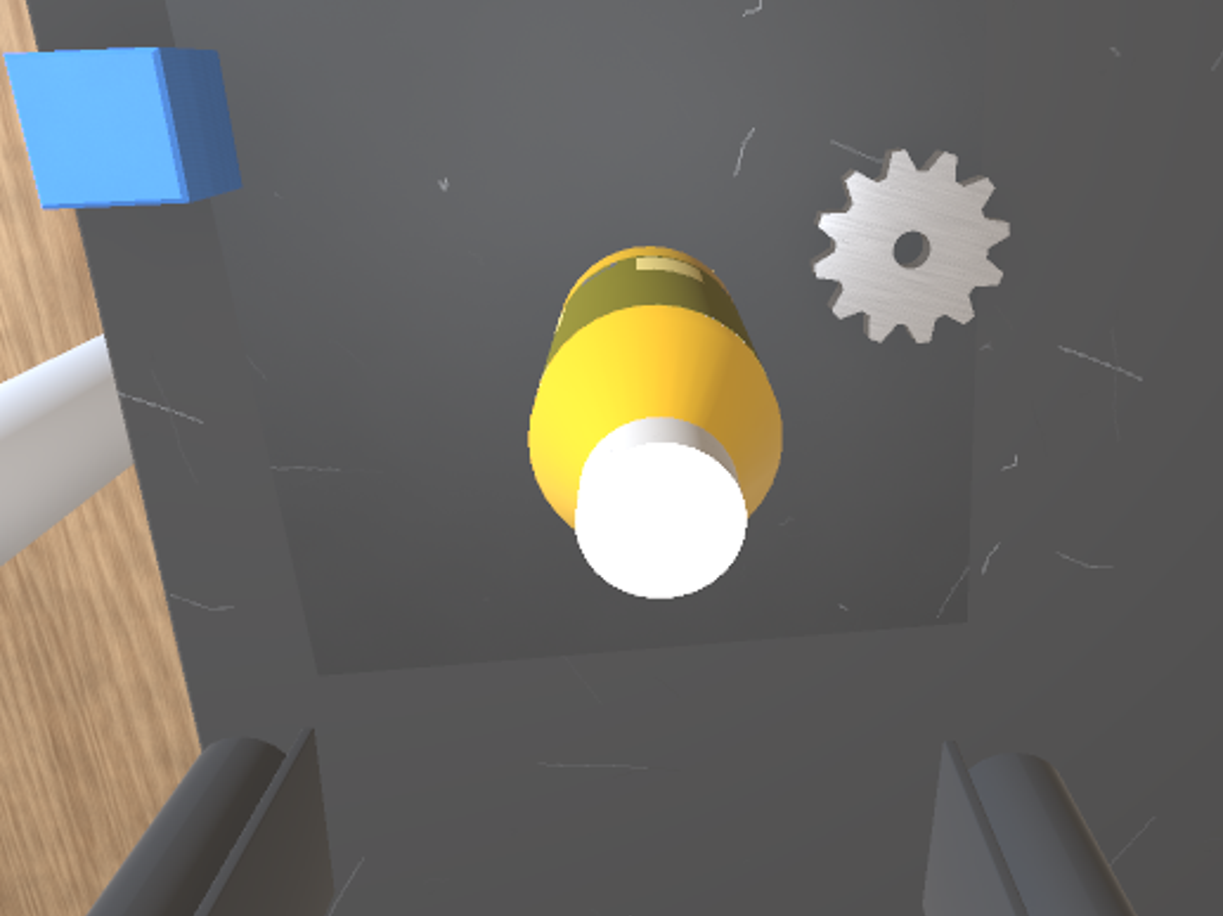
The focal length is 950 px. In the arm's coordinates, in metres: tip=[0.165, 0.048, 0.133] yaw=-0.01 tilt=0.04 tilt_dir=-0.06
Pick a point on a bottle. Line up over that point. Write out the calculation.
Bottle: at (654, 422)
Where the gripper would land: (629, 542)
Error right in the image: about 0.004 m
Error up in the image: about 0.019 m
Image right, in the arm's axes = (cos(yaw), sin(yaw)) = (cos(-0.01), sin(-0.01)) = (1.000, -0.010)
Image up, in the arm's axes = (-sin(yaw), cos(yaw)) = (0.010, 1.000)
Move = error right * image right + error up * image up = 0.004 * (1.000, -0.010) + 0.019 * (0.010, 1.000) = (0.004, 0.019) m
Target = tip + move = (0.165, 0.048) + (0.004, 0.019) = (0.169, 0.067) m
Length of the move = sqrt(0.004^2 + 0.019^2) = 0.019 m
Lined up already (within 0.02 m)? 0.019 < 0.02, so yes
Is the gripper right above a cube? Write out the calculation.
Cube: at (124, 126)
Where the gripper would land: (629, 542)
Error right in the image: about -0.122 m
Error up in the image: about 0.066 m
Image right, in the arm's axes = (cos(yaw), sin(yaw)) = (cos(-0.01), sin(-0.01)) = (1.000, -0.010)
Image up, in the arm's axes = (-sin(yaw), cos(yaw)) = (0.010, 1.000)
Move = error right * image right + error up * image up = -0.122 * (1.000, -0.010) + 0.066 * (0.010, 1.000) = (-0.121, 0.067) m
Target = tip + move = (0.165, 0.048) + (-0.121, 0.067) = (0.044, 0.115) m
Length of the move = sqrt((-0.121)^2 + 0.067^2) = 0.138 m
Lined up (within 0.02 m)? 0.138 >= 0.02, so no
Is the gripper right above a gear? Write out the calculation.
Gear: at (940, 256)
Where the gripper would land: (629, 542)
Error right in the image: about 0.089 m
Error up in the image: about 0.030 m
Image right, in the arm's axes = (cos(yaw), sin(yaw)) = (cos(-0.01), sin(-0.01)) = (1.000, -0.010)
Image up, in the arm's axes = (-sin(yaw), cos(yaw)) = (0.010, 1.000)
Move = error right * image right + error up * image up = 0.089 * (1.000, -0.010) + 0.030 * (0.010, 1.000) = (0.089, 0.029) m
Target = tip + move = (0.165, 0.048) + (0.089, 0.029) = (0.254, 0.077) m
Length of the move = sqrt(0.089^2 + 0.029^2) = 0.094 m
Lined up (within 0.02 m)? 0.094 >= 0.02, so no
